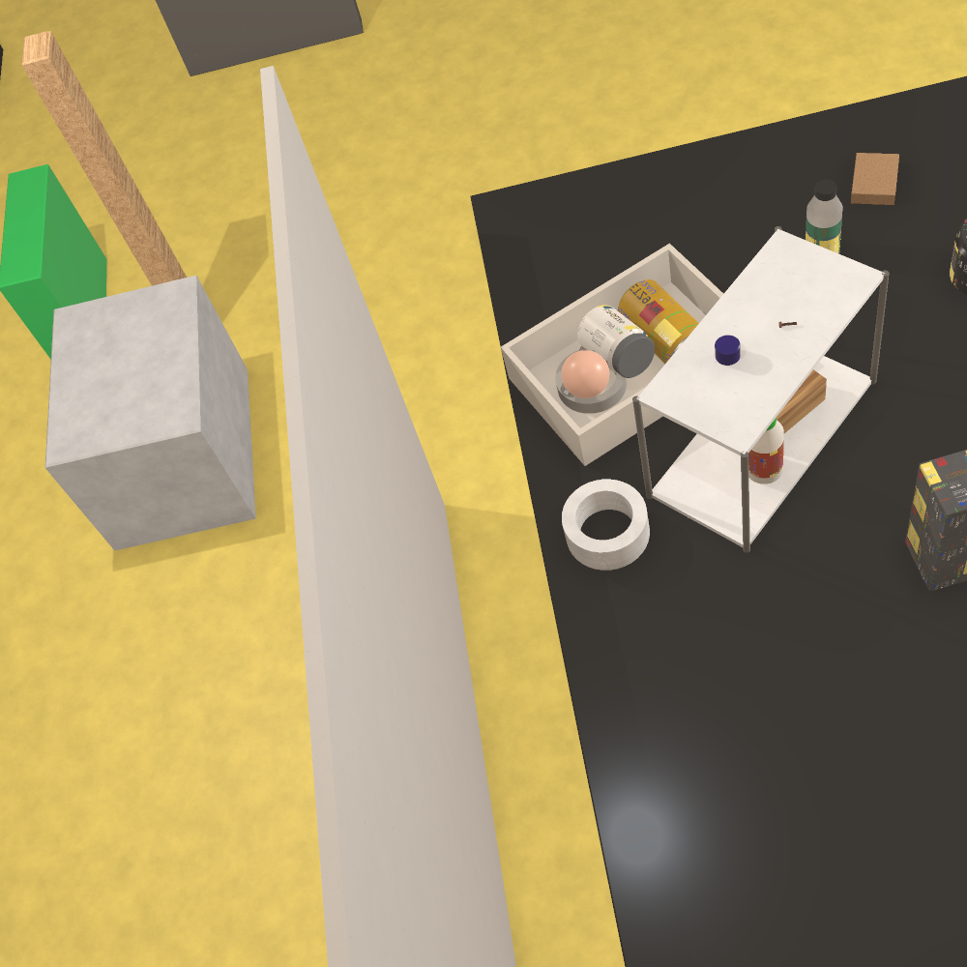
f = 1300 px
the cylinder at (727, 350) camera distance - 157 cm.
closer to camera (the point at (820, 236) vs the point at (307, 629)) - The point at (307, 629).
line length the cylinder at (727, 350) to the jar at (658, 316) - 28 cm.
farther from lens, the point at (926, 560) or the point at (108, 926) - The point at (108, 926).
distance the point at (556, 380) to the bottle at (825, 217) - 45 cm.
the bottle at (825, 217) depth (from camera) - 185 cm.
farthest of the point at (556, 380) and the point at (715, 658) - The point at (556, 380).
